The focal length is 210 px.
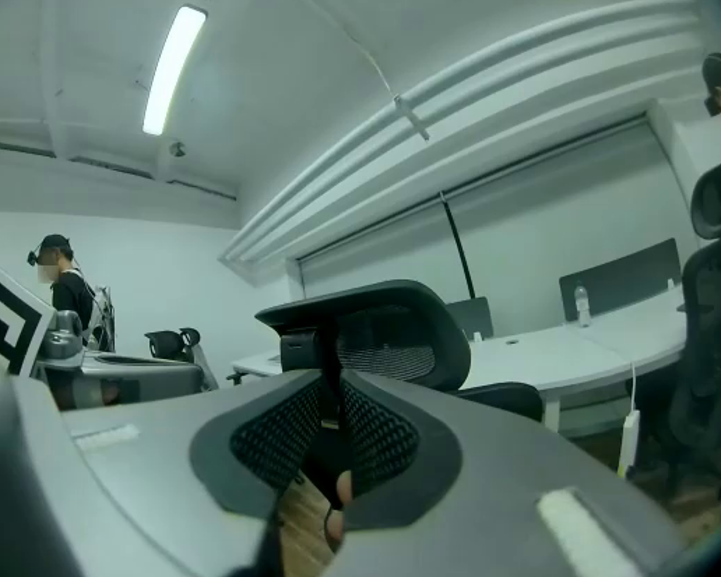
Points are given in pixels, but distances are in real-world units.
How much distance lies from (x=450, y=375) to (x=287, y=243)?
2237 mm

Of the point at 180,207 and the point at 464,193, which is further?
the point at 180,207

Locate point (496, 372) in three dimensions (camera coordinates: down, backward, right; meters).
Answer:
(0.335, -0.754, 0.543)

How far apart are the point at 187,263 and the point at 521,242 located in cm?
316.8

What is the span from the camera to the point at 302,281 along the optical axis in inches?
93.73

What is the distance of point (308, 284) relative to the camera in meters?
2.331

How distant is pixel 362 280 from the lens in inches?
75.14

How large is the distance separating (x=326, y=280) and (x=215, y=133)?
6.986 ft

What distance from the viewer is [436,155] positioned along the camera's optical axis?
1.235 metres

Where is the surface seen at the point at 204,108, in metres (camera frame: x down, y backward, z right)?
(-1.813, -1.341, -1.526)

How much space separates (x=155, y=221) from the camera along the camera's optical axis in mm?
1728

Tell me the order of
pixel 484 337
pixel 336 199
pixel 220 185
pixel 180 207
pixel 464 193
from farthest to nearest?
1. pixel 220 185
2. pixel 180 207
3. pixel 336 199
4. pixel 464 193
5. pixel 484 337

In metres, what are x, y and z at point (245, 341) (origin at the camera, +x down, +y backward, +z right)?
(0.689, -2.386, -1.429)

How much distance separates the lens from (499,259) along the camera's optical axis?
127.8cm

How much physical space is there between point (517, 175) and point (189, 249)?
3.238m

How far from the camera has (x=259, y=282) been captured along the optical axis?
8.496ft

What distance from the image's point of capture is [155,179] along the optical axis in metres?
1.721

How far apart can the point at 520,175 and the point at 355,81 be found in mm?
1636

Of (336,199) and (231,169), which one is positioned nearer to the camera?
(336,199)

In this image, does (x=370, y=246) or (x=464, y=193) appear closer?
(x=464, y=193)

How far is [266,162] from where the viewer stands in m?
2.276

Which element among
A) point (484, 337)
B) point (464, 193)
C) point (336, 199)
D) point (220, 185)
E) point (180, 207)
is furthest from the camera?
point (220, 185)

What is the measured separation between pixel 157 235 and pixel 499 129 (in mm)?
3322
